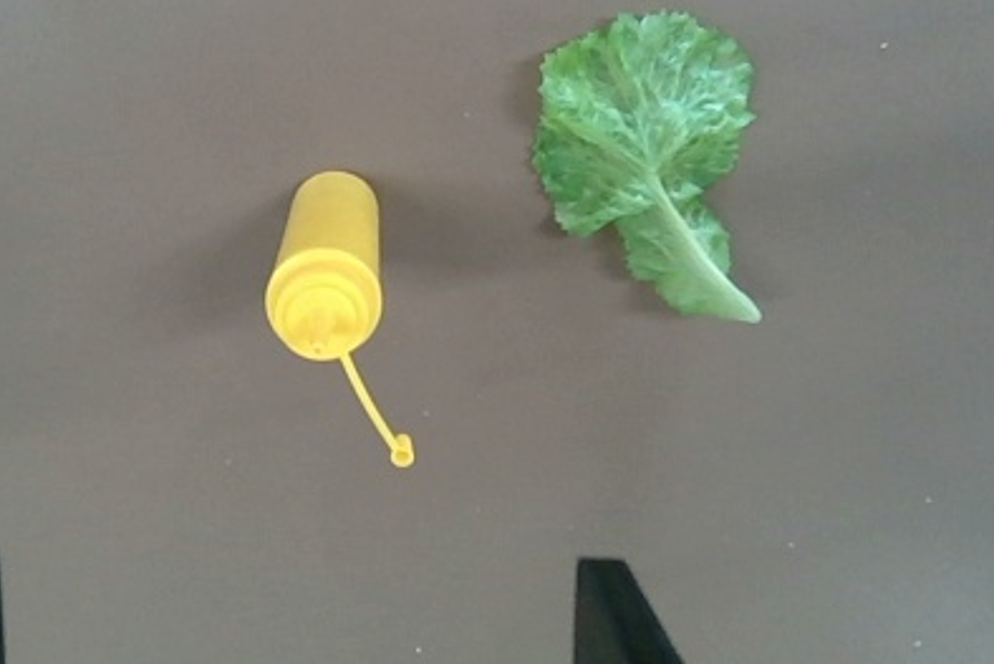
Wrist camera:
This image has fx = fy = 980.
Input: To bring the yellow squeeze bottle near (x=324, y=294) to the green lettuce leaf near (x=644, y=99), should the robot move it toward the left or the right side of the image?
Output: Right.
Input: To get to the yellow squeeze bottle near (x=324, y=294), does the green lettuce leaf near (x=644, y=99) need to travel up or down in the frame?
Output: Down.
